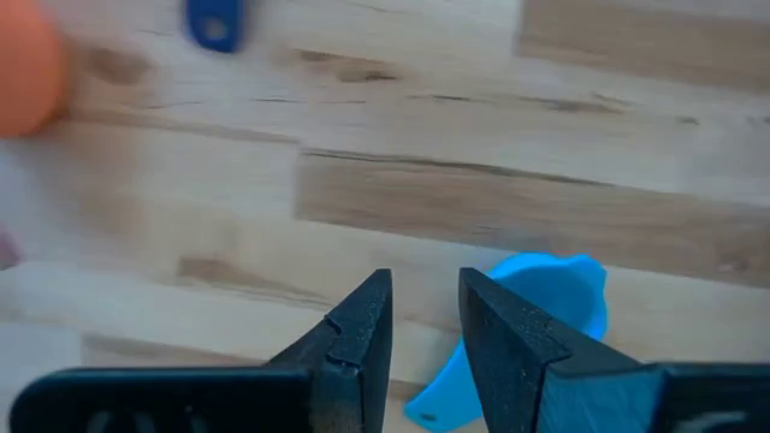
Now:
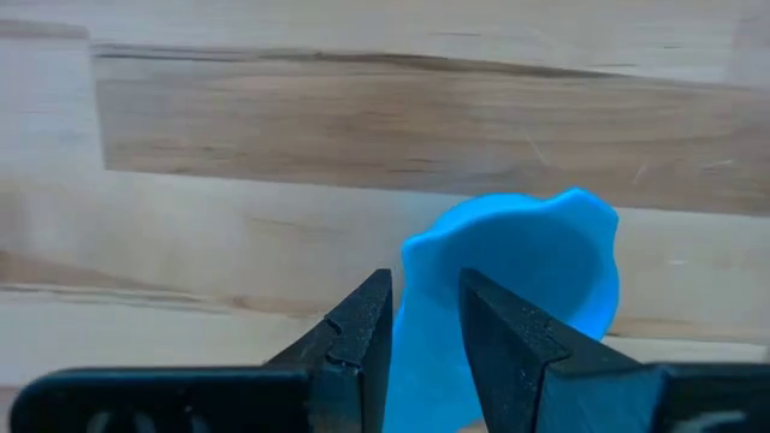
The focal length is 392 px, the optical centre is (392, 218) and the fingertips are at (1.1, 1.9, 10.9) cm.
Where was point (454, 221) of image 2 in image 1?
[505, 269]
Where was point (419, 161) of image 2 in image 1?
[485, 228]
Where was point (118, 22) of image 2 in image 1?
[318, 136]
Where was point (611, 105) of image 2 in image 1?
[606, 201]
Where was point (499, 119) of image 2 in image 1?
[536, 205]
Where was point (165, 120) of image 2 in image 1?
[335, 192]
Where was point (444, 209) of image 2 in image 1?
[500, 261]
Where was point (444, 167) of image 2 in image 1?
[501, 233]
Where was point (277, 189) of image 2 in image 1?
[397, 238]
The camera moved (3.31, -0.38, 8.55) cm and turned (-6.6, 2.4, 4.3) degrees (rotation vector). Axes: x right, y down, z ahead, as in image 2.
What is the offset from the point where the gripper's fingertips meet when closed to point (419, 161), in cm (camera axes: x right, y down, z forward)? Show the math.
In image 1: (485, 228)
Lens distortion: small
Corrected for the turn = (485, 228) rotated by (6.6, -2.4, -4.3) degrees = (467, 177)
Parallax in x = 467 - 419 = 48 px
Pixels from centre = 467 - 392 = 75 px
Depth = (focal length * move right - pixels from centre * move ahead) / parallax = (392 * 3.31 - 75 * 8.55) / 48 = (1297.52 - 641.25) / 48 = 656.27 / 48 = 13.7 cm
Right of the camera = (x - centre x) * depth / focal length = (419 - 392) * 13.7 / 392 = 0.9 cm
Down from the camera = (y - centre y) * depth / focal length = (161 - 218) * 13.7 / 392 = -2.0 cm
From the fingertips = (right, down, depth) - fingertips = (0.9, -2.0, 13.7) - (1.1, 1.9, 10.9) = (-0.2, -3.9, 2.8) cm
Between the fingers? no
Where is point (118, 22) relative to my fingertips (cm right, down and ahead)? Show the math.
In image 1: (318, 136)
Lens distortion: small
Corrected for the turn = (318, 136) rotated by (6.6, -2.4, -4.3) degrees = (290, 93)
Parallax in x = 290 - 118 = 172 px
Pixels from centre = 290 - 392 = -102 px
Depth = (focal length * move right - pixels from centre * move ahead) / parallax = (392 * 3.31 - (-102) * 8.55) / 172 = (1297.52 - (-872.1)) / 172 = 2169.62 / 172 = 12.6 cm
Right of the camera = (x - centre x) * depth / focal length = (118 - 392) * 12.6 / 392 = -8.8 cm
Down from the camera = (y - centre y) * depth / focal length = (22 - 218) * 12.6 / 392 = -6.3 cm
From the fingertips = (right, down, depth) - fingertips = (-8.8, -6.3, 12.6) - (1.1, 1.9, 10.9) = (-9.9, -8.2, 1.7) cm
Between the fingers? no
